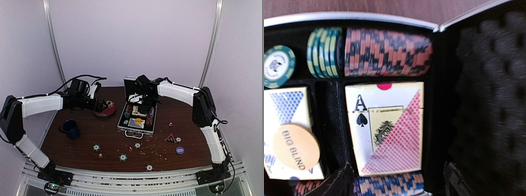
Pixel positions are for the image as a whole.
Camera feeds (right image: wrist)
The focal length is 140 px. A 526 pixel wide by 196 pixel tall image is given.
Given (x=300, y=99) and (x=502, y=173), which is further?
(x=300, y=99)

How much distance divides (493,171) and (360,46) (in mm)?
136

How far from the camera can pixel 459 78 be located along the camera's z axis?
122 mm

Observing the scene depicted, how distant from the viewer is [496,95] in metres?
0.083

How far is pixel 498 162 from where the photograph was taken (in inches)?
3.01

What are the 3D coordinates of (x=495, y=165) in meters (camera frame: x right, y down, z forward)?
(0.075, 0.052, 0.079)

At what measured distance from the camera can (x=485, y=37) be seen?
84 millimetres

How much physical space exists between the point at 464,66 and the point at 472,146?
0.073m

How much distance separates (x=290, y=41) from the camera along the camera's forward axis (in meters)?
0.088

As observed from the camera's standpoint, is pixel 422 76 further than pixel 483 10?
Yes

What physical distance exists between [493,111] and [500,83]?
0.022 m

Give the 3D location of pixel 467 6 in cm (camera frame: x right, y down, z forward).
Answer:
(11.7, -15.0, 17.7)

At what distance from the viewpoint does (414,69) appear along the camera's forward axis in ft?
0.369

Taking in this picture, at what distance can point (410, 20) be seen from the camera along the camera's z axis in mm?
111

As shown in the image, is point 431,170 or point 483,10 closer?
point 483,10

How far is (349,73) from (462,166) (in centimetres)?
13.4

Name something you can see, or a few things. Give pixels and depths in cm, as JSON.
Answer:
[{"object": "blue card box", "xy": [284, 108], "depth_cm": 8.7}, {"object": "pink card box", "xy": [386, 126], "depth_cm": 12.3}]

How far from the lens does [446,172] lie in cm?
8.4
